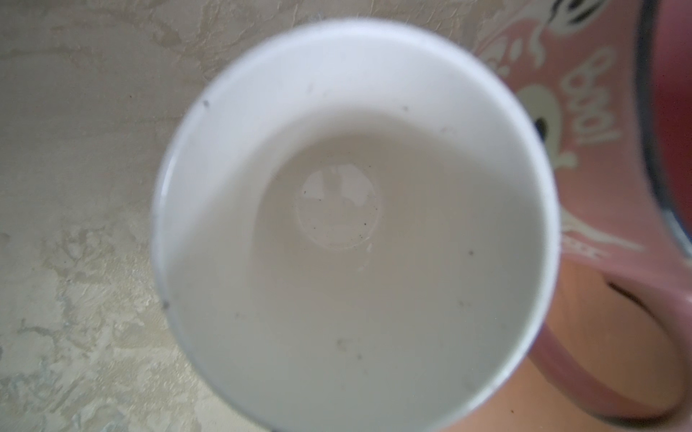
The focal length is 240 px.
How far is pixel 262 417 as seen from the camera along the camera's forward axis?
53 millimetres

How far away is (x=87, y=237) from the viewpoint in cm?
14.3

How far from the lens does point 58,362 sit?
5.74 inches

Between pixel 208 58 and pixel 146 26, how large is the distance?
0.038 metres

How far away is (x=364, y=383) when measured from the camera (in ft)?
0.214

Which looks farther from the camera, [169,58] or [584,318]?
[584,318]

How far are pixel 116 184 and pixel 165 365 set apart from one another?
0.108m

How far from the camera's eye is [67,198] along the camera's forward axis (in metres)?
0.141

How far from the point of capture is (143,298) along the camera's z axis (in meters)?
0.148

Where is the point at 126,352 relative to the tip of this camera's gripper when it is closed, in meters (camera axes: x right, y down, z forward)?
(-0.125, 0.032, 0.055)

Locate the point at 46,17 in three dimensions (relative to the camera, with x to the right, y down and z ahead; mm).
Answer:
(-159, -100, 134)

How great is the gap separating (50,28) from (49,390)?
0.199 meters

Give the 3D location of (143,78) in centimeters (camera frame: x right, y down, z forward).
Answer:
(-10.9, -7.1, 14.0)

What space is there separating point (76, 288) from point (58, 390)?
0.200 ft

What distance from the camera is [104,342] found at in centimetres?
14.7

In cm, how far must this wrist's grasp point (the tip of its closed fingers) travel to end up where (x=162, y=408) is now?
13.9

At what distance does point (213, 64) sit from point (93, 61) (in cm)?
6.7

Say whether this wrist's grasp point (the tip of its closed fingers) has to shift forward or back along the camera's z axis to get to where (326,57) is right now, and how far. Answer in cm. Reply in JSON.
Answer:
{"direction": "back", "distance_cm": 4.4}

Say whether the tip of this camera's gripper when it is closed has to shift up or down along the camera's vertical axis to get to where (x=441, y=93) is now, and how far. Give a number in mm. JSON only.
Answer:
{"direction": "up", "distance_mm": 74}

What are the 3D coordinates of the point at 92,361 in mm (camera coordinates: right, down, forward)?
(-146, 88, 147)

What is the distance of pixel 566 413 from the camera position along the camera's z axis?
0.568 ft

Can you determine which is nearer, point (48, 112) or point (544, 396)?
point (48, 112)

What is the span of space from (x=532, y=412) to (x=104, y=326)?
0.288 meters

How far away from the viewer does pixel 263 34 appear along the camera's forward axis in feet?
0.471

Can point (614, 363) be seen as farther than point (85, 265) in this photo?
Yes
